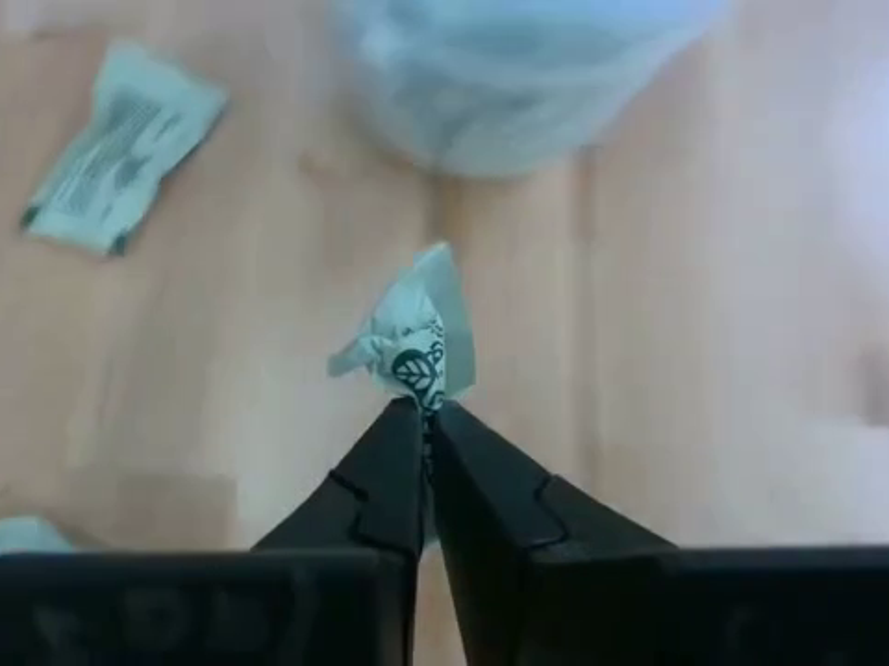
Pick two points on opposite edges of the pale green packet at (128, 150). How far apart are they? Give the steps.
Physical size ≈ 5.8 cm
Endpoints: (80, 245), (172, 65)
Size in pixels = √((172 − 80)² + (245 − 65)²) = 202 px
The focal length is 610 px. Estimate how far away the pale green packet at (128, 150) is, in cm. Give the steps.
Depth = focal length × physical size / size in pixels = 610 × 5.8 / 202 = 17.5 cm
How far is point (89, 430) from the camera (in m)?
0.152
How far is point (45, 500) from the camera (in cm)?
14.8
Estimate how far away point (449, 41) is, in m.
0.114
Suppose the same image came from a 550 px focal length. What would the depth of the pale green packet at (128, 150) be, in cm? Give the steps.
Depth = focal length × physical size / size in pixels = 550 × 5.8 / 202 = 15.8 cm
